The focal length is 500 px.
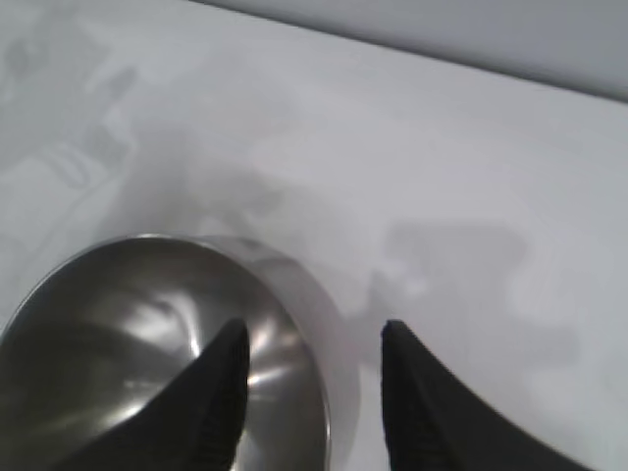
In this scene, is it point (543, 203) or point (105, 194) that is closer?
point (543, 203)

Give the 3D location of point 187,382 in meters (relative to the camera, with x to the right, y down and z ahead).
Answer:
(-0.023, 0.028, 0.090)

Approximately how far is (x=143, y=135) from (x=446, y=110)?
266 millimetres

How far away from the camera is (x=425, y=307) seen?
374mm

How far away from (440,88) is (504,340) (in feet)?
0.653

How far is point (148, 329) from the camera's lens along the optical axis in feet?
1.206

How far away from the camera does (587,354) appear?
0.343m

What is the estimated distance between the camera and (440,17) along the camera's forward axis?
40.8cm

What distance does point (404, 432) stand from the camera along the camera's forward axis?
3.89 inches

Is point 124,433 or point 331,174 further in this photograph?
point 331,174

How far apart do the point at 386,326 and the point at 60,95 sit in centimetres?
37.3

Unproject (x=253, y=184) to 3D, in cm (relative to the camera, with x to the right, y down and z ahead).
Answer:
(-5.4, -3.4, 42.6)

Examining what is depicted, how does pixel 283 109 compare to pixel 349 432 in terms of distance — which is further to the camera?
pixel 283 109

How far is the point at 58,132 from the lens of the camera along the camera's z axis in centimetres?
47.7

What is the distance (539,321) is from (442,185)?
0.119 meters

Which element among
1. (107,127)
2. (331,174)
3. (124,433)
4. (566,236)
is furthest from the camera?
(107,127)

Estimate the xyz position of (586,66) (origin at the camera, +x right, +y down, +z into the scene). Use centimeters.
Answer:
(20.4, -12.0, 38.6)

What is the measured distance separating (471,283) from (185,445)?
0.327 meters

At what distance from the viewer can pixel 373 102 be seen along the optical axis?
1.363 ft

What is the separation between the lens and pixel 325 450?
1.014 feet

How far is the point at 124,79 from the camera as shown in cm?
47.4

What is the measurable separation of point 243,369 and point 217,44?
40.9 cm

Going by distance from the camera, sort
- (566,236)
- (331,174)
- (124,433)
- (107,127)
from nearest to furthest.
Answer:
(124,433), (566,236), (331,174), (107,127)
